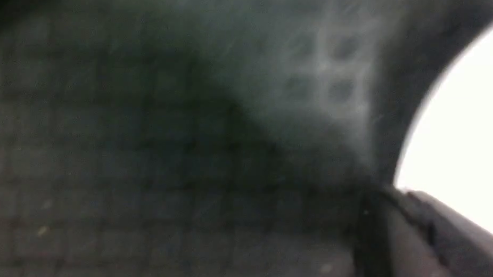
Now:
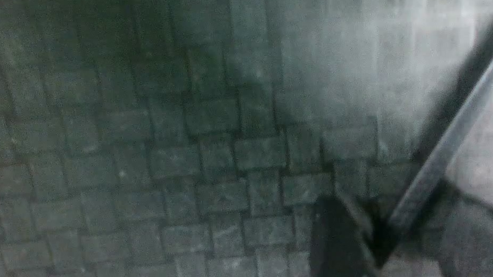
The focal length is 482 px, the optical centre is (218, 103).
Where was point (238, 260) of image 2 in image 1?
out of view
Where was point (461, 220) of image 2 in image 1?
on the gripper
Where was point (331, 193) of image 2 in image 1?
on the gripper
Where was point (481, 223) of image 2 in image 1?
on the gripper
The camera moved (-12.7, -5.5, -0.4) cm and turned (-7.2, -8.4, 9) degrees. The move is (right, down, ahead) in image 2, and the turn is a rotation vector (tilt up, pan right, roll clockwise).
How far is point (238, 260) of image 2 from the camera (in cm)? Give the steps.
In image 1: out of view, so can't triangulate
Depth by eye ≈ 12.5 cm
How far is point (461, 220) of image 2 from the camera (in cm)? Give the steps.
In image 1: it moves with the camera, so can't triangulate
Depth by eye ≈ 10.4 cm
